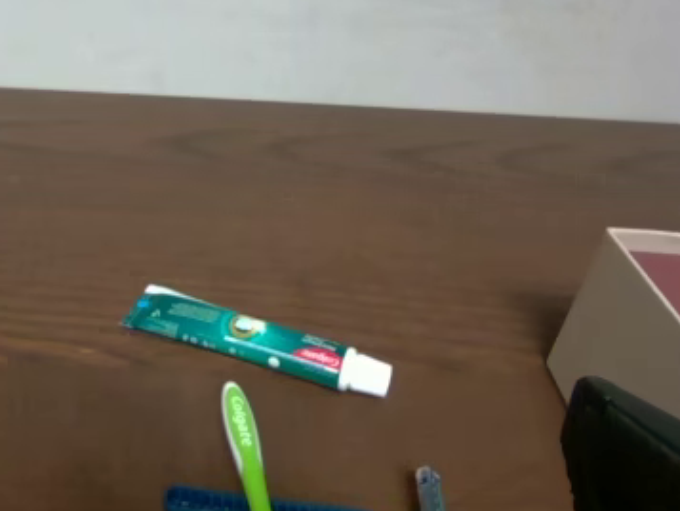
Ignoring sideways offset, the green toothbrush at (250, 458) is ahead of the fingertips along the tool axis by 113 mm.
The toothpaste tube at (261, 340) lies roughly 225 mm from the fingertips.
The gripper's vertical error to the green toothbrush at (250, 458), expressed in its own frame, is 141 mm down.
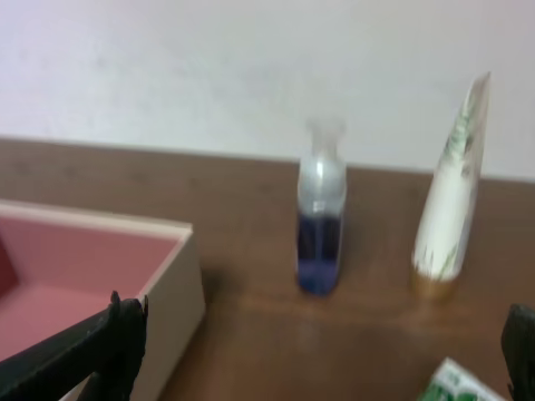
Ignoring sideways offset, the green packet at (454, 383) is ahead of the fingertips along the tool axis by 102 mm.
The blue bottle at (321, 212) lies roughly 218 mm from the fingertips.
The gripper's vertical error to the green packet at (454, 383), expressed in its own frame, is 148 mm down.
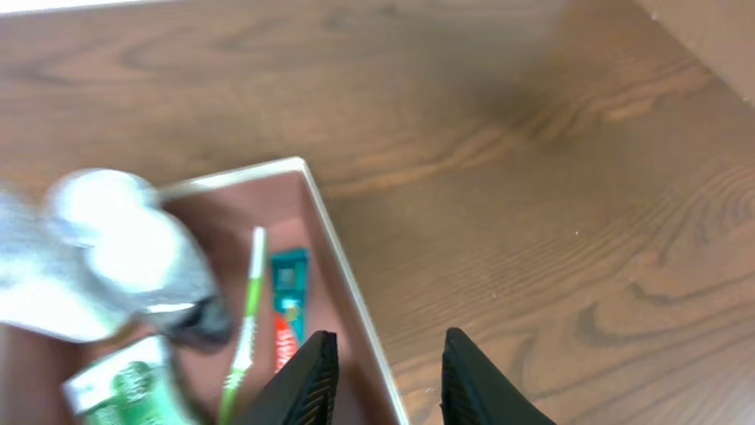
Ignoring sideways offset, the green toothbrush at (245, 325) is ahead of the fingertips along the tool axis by 161 mm.
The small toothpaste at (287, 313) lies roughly 223 mm from the fingertips.
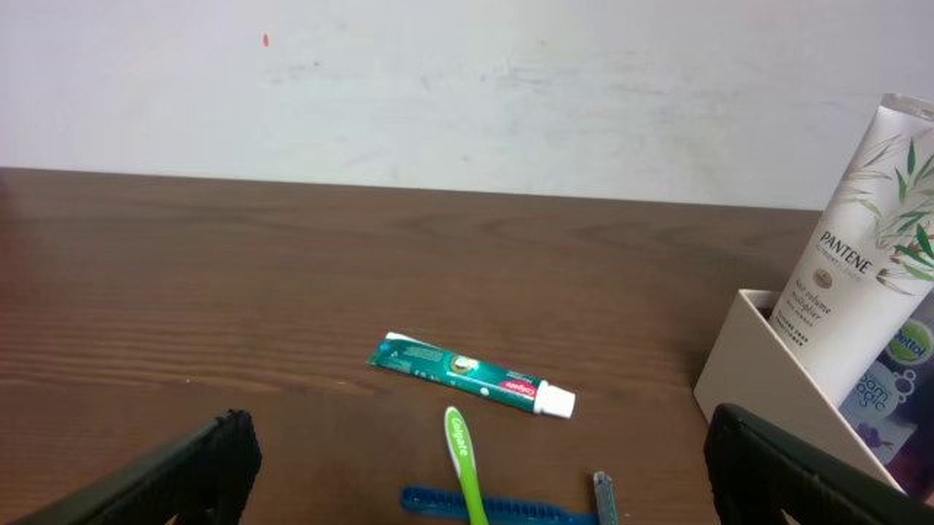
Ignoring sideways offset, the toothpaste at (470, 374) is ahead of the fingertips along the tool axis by 182 mm.
